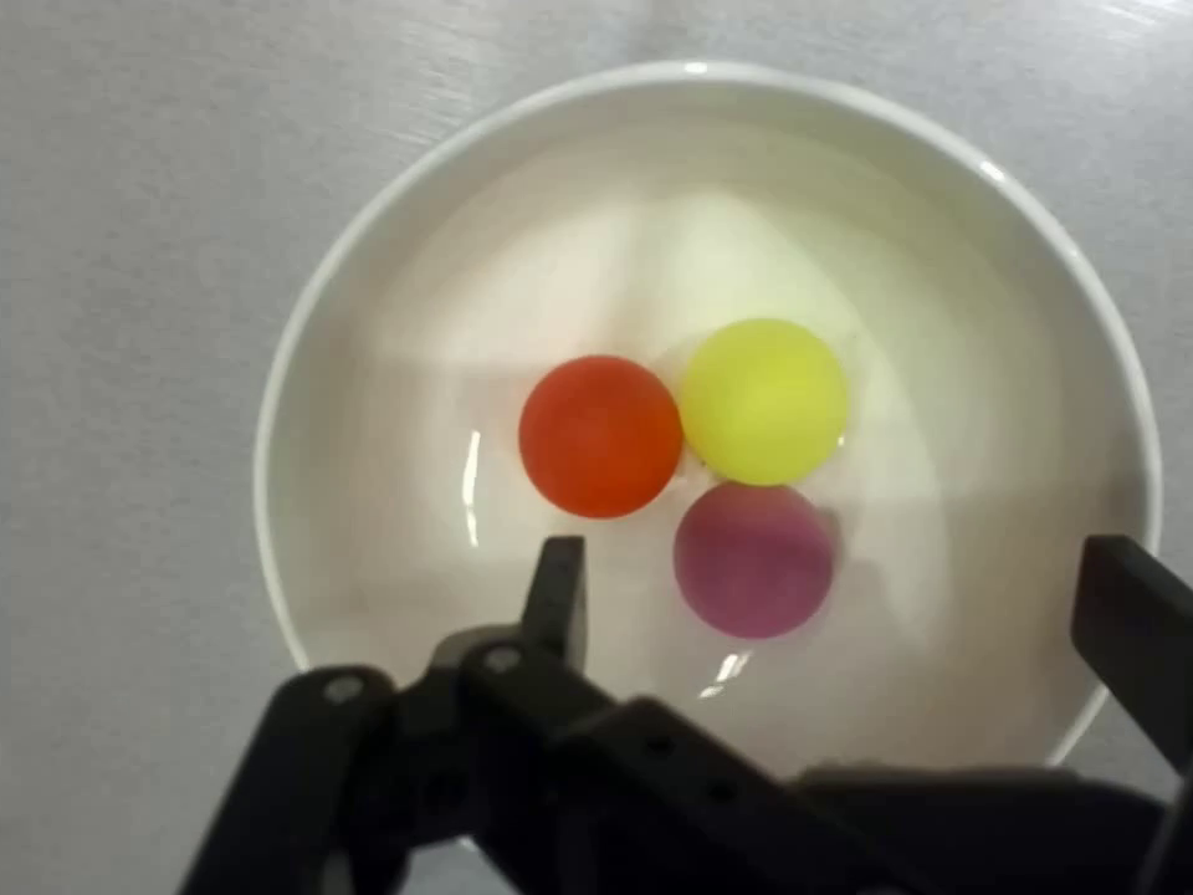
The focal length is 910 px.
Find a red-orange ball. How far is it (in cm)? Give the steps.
Pixel: (602, 438)
Opposite edges: (518, 437), (682, 437)
Size in the image = 682 - 518 = 164 px
Actual size ≈ 3.8 cm
Depth = focal length · actual size / size in the image = 910 · 3.8 / 164 = 21.1 cm
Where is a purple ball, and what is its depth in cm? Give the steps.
Pixel: (753, 572)
Opposite edges: (674, 555), (834, 569)
Size in the image = √((834 - 674)² + (569 - 555)²) = 161 px
Actual size ≈ 3.7 cm
Depth = focal length · actual size / size in the image = 910 · 3.7 / 161 = 20.9 cm
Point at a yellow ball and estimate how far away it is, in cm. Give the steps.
Pixel: (767, 399)
Opposite edges: (679, 402), (851, 402)
Size in the image = 851 - 679 = 172 px
Actual size ≈ 3.9 cm
Depth = focal length · actual size / size in the image = 910 · 3.9 / 172 = 20.6 cm
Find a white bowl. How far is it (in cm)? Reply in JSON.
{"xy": [957, 297], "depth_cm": 19.3}
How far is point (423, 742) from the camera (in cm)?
11.1
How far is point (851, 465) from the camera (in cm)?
23.1
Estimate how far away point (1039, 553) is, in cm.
19.9
